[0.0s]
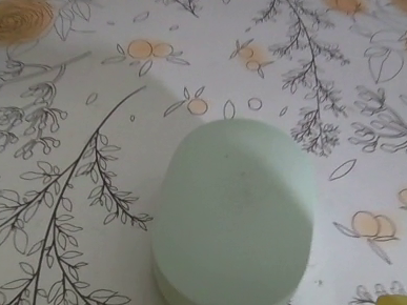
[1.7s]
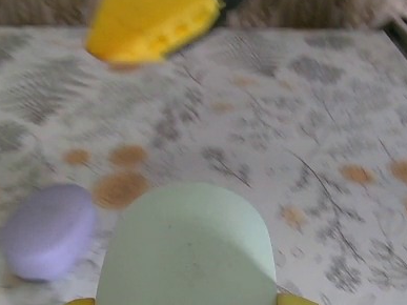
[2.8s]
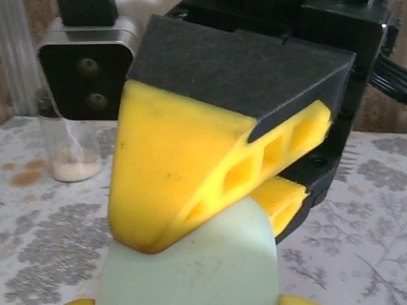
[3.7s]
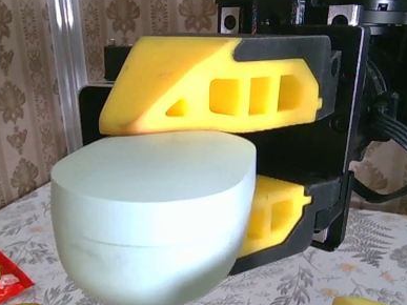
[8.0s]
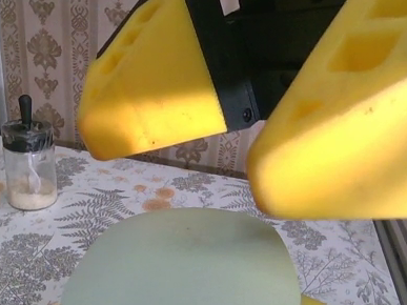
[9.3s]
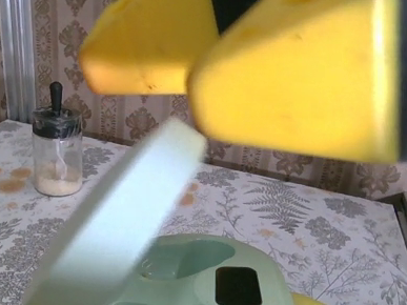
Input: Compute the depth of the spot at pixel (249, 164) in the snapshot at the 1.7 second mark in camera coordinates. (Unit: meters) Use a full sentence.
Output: The camera depth at the spot at pixel (249, 164) in the snapshot at the 1.7 second mark is 0.298 meters.
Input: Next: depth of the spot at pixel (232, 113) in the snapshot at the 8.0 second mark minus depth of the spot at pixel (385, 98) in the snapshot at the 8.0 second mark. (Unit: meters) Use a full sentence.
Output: How much farther the spot at pixel (232, 113) in the snapshot at the 8.0 second mark is than the spot at pixel (385, 98) in the snapshot at the 8.0 second mark from the camera: 0.101 meters.
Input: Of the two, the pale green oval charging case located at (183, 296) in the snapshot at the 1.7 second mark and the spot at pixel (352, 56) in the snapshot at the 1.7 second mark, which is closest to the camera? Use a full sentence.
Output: Of the pale green oval charging case located at (183, 296) in the snapshot at the 1.7 second mark and the spot at pixel (352, 56) in the snapshot at the 1.7 second mark, nearest the camera position is the pale green oval charging case located at (183, 296) in the snapshot at the 1.7 second mark.
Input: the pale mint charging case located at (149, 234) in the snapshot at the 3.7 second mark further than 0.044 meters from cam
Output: yes
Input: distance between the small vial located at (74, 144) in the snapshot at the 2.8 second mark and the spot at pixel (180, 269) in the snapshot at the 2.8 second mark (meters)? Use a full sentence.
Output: The small vial located at (74, 144) in the snapshot at the 2.8 second mark and the spot at pixel (180, 269) in the snapshot at the 2.8 second mark sit about 0.426 meters from each other.
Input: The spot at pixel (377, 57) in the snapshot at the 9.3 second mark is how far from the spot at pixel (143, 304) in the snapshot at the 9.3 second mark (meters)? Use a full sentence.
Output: The real-world distance between the spot at pixel (143, 304) in the snapshot at the 9.3 second mark and the spot at pixel (377, 57) in the snapshot at the 9.3 second mark is approximately 0.056 meters.
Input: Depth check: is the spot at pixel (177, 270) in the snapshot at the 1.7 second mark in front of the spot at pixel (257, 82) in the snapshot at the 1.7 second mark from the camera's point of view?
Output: yes
